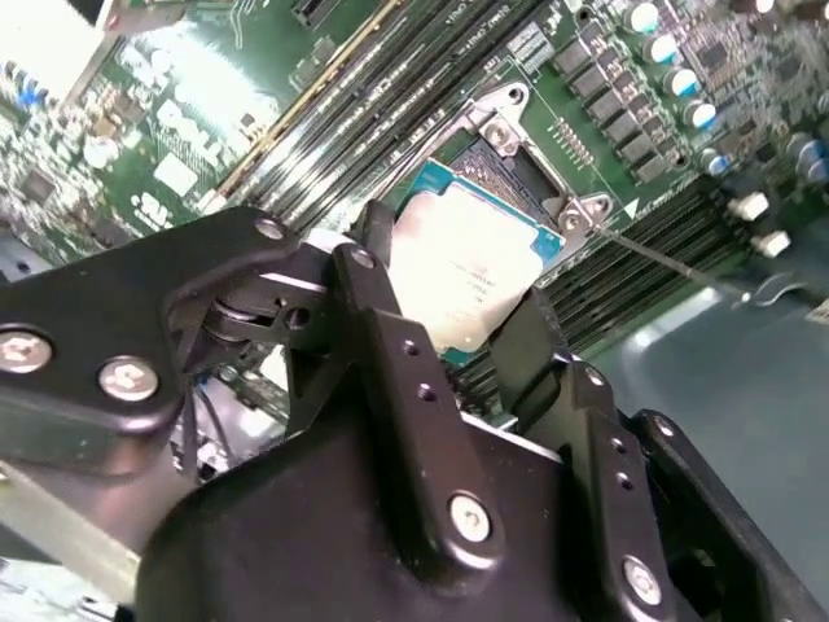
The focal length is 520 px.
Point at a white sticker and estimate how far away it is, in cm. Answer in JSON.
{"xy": [174, 174], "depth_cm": 20.0}
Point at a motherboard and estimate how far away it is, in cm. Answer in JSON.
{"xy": [619, 110], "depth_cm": 18.3}
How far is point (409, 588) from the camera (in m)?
0.058
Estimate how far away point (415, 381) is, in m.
0.079
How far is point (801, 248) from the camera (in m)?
0.202
